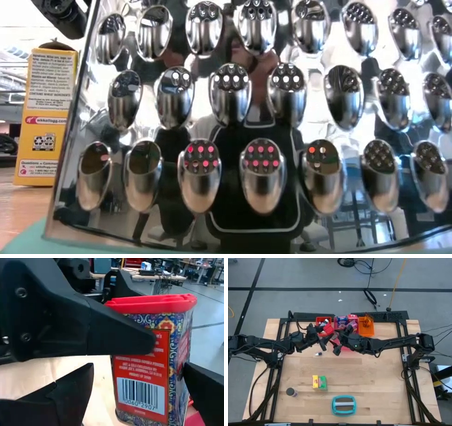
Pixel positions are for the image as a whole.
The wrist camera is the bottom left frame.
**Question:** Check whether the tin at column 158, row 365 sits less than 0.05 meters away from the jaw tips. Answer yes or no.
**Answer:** yes

